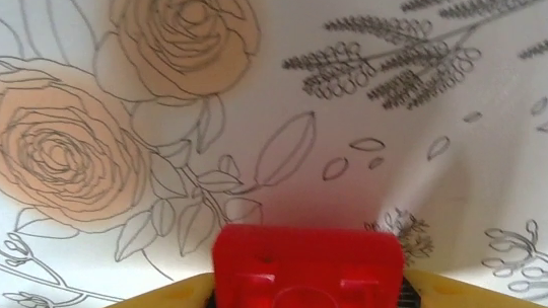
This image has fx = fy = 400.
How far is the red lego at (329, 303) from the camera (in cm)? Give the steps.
Real size ≈ 3.6 cm
Edge pixels: (217, 303), (397, 303)
Size in the image = 397 - 217 = 180 px
Depth = focal length · real size / size in the image = 400 · 3.6 / 180 = 8.0 cm
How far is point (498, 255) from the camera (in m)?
0.093
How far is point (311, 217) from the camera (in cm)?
9.0
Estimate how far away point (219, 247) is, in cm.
7.6
